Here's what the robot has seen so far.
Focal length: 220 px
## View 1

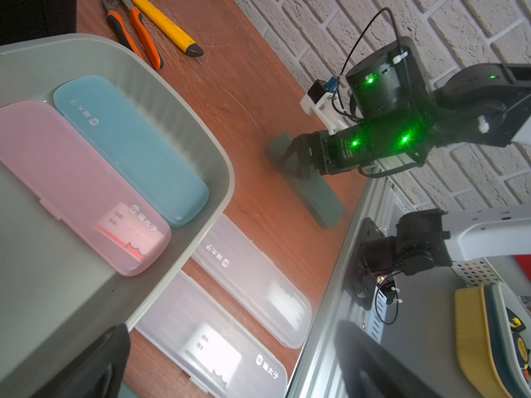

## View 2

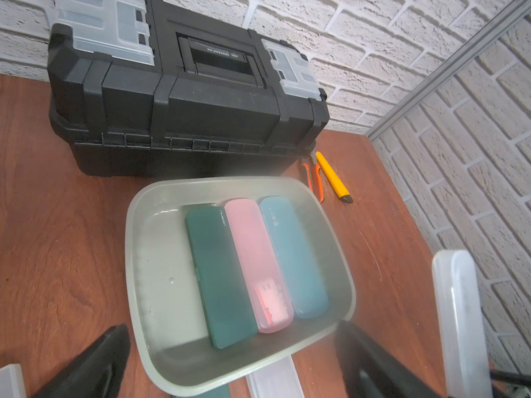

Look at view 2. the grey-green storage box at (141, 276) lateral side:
left
